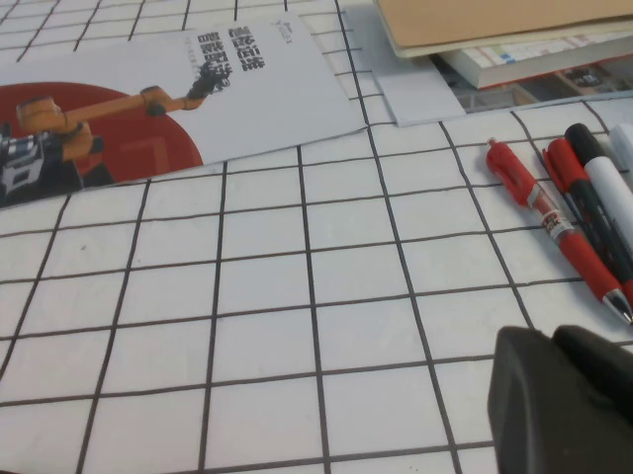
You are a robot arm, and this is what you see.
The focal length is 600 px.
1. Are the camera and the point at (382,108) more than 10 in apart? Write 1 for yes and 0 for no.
1
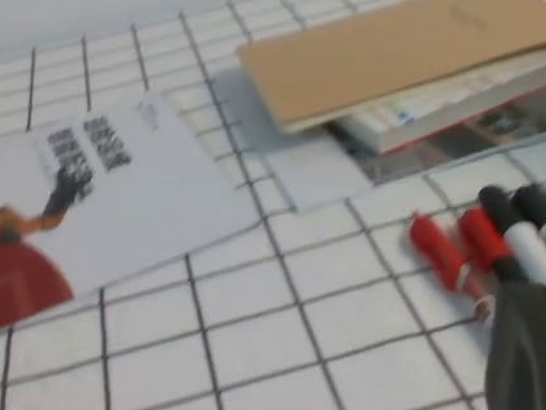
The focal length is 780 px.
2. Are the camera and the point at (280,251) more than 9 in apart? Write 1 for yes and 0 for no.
1
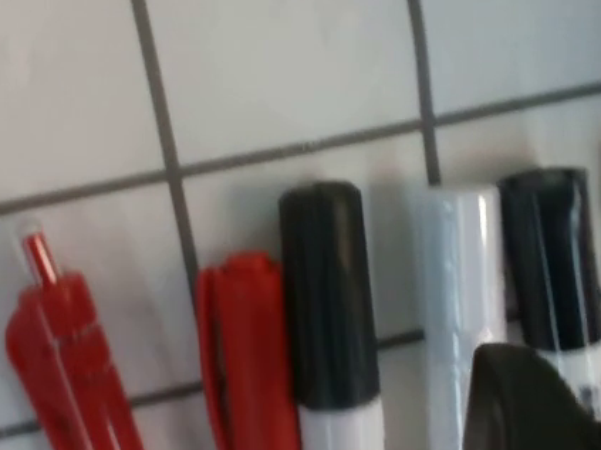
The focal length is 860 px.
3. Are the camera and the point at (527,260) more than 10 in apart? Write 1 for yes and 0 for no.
0
